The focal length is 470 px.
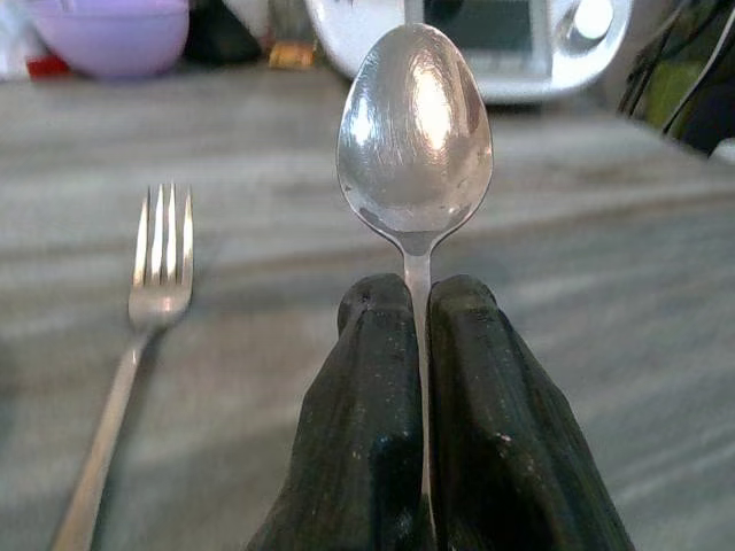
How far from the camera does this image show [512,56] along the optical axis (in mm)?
382

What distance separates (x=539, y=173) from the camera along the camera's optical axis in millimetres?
303

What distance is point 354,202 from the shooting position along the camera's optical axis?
12.9 cm

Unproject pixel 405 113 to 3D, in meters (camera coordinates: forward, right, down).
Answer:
(0.125, 0.010, -0.041)

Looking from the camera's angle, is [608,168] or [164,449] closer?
[164,449]

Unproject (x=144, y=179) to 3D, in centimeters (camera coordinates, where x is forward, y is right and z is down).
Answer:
(27.4, -13.3, -5.1)

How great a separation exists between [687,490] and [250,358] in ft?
0.449

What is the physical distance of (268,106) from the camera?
394 mm

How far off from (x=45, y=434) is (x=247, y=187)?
0.166m

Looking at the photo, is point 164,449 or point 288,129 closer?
point 164,449

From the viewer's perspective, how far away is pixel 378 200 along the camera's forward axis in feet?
0.412

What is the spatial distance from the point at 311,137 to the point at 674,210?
23.8 cm

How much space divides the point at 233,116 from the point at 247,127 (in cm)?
2.8

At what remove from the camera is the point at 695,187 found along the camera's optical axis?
29.4 centimetres

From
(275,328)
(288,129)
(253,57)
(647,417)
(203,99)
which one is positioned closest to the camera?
(647,417)

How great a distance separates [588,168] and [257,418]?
0.274 metres

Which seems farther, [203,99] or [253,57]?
[253,57]

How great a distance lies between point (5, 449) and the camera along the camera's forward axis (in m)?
0.130

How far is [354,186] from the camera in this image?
0.128m

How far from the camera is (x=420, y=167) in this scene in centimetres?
12.3

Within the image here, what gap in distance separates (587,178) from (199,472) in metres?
0.278

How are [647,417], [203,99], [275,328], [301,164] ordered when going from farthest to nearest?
[203,99], [301,164], [275,328], [647,417]

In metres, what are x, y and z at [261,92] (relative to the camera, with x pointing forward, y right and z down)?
(0.427, -0.100, -0.160)
